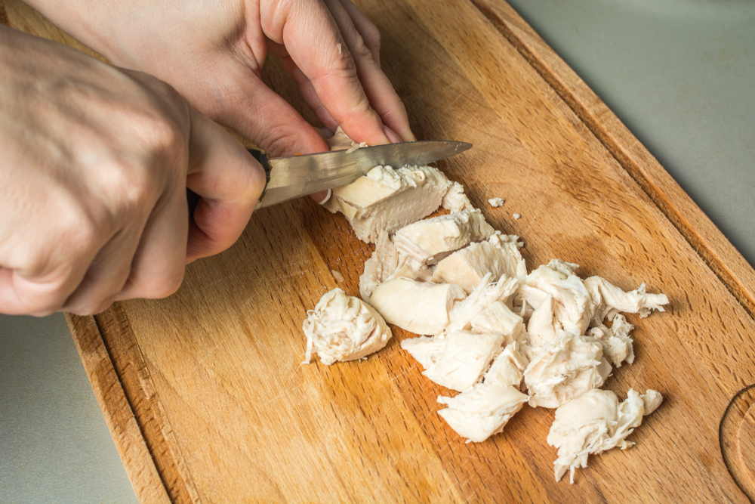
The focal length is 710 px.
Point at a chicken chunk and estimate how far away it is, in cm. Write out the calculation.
Location: (389, 198)
Edge pixels: (330, 210), (460, 186)
Span in pixels = √((460 - 330)² + (210 - 186)²) = 132 px
Physical span ≈ 6.1 cm
Distance = focal length · physical span / span in pixels = 710 · 6.1 / 132 = 32.8 cm
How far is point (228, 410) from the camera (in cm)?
28.8
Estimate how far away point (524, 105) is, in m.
0.381
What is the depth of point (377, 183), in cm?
32.1
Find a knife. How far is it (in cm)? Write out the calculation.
Location: (342, 166)
Edge pixels: (266, 183), (470, 143)
Span in pixels = √((470 - 266)² + (183 - 143)²) = 208 px
Physical span ≈ 9.1 cm
Distance = focal length · physical span / span in pixels = 710 · 9.1 / 208 = 31.1 cm
